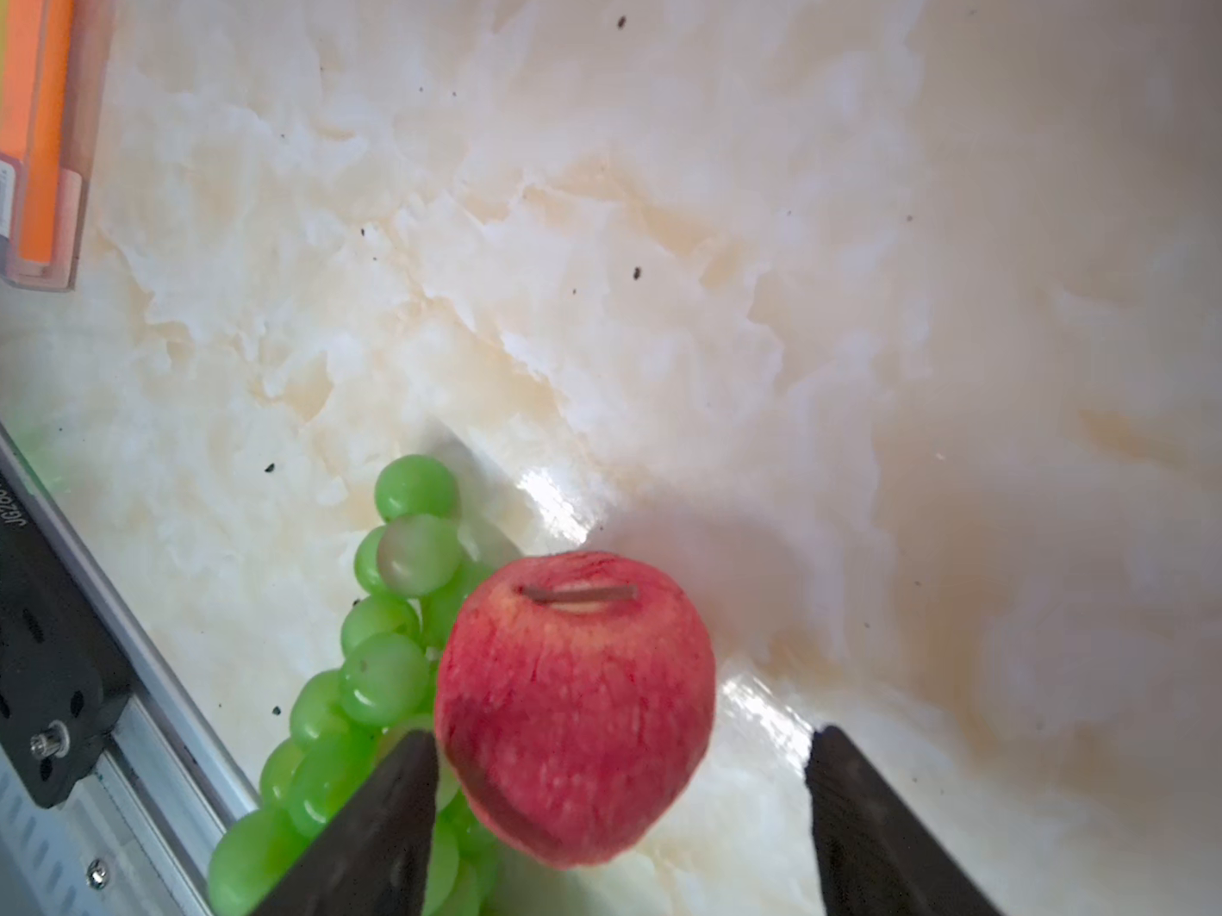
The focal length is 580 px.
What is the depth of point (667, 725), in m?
0.095
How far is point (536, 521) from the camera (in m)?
0.149
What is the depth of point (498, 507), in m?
0.153
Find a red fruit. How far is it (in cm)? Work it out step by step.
Pixel: (573, 712)
Edges: (443, 655), (702, 755)
Size in the image = √((702 - 443)² + (755 - 655)²) = 278 px
Real size ≈ 4.8 cm
Distance = focal length × real size / size in the image = 580 × 4.8 / 278 = 10.0 cm
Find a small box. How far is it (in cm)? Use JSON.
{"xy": [4, 36], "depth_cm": 19.7}
